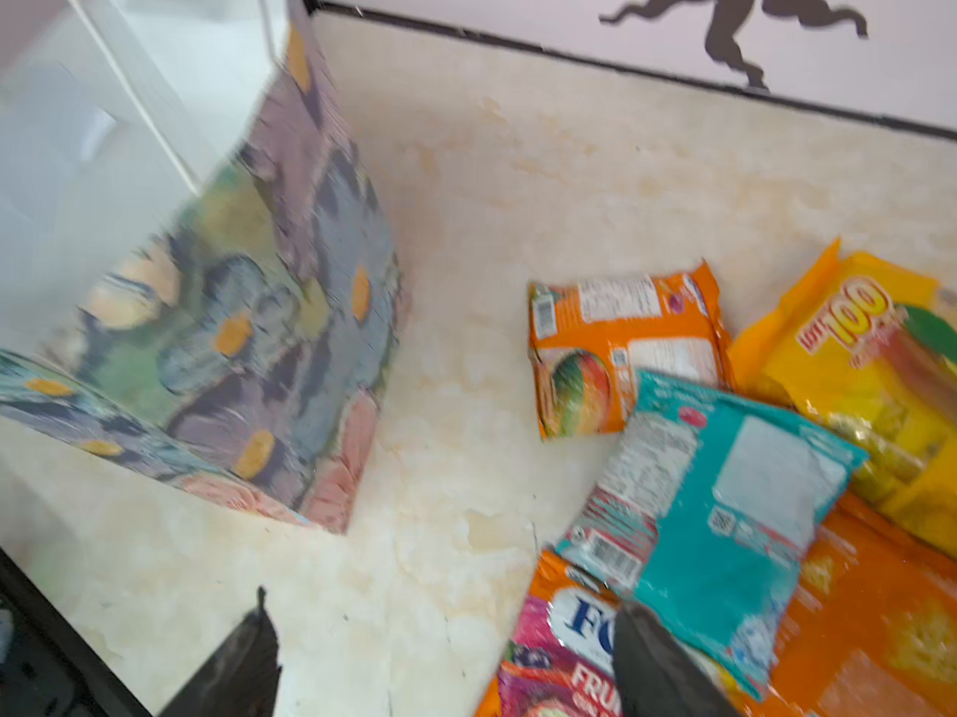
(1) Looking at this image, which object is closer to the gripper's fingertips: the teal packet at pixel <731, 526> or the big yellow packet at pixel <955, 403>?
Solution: The teal packet
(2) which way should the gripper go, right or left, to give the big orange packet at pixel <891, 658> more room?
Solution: Left
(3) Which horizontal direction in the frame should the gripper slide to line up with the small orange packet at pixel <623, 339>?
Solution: Right
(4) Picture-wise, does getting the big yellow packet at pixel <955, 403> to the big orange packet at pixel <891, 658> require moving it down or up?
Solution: Down
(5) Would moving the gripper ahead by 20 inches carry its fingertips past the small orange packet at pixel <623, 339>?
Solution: Yes
